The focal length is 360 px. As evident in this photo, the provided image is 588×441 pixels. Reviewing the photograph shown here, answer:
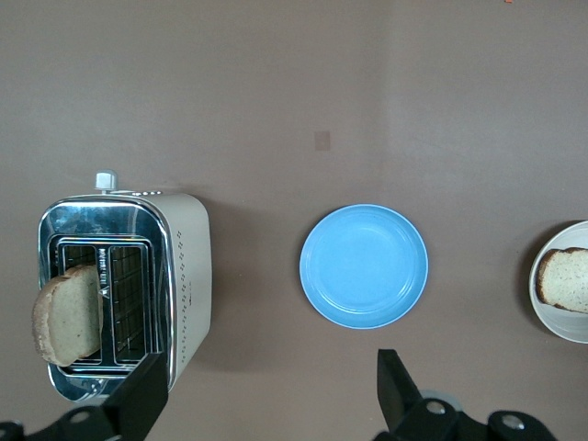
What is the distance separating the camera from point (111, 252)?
0.395 m

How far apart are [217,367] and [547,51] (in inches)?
28.19

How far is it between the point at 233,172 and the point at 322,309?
25.6 centimetres

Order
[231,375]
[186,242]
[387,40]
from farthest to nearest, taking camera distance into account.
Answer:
[231,375] → [387,40] → [186,242]

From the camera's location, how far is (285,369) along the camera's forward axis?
1.956 feet

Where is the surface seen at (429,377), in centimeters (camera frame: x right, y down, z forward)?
(22.2, 25.6, 59.3)

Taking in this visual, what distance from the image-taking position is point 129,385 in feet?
0.399

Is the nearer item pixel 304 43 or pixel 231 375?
pixel 304 43

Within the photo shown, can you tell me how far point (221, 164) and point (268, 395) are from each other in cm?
39.3

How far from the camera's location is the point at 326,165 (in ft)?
1.820

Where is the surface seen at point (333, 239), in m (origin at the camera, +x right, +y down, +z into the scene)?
(0.058, 0.023, 0.559)

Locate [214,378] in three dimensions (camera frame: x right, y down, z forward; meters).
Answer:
(-0.140, 0.260, 0.601)

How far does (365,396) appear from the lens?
0.599 m

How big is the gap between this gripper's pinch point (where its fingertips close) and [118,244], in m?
0.295

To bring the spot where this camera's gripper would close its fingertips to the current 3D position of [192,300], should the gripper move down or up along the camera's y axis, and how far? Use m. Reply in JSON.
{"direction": "down", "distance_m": 0.038}

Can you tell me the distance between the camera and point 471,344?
0.585m

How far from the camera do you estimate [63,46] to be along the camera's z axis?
1.770 feet

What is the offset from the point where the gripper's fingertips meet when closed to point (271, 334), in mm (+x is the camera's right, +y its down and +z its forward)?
(-32, 120, 425)

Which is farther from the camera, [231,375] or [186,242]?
[231,375]

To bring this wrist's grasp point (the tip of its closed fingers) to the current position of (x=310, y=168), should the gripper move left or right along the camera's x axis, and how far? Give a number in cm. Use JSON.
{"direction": "right", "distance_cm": 3.1}

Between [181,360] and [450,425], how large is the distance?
0.404m

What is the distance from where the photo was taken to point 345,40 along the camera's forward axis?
0.532 m

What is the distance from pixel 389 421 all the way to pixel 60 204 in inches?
15.80

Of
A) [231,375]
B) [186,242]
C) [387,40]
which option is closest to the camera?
[186,242]

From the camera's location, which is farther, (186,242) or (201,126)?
(201,126)

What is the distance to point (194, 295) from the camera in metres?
0.475

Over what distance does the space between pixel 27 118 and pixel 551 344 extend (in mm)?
919
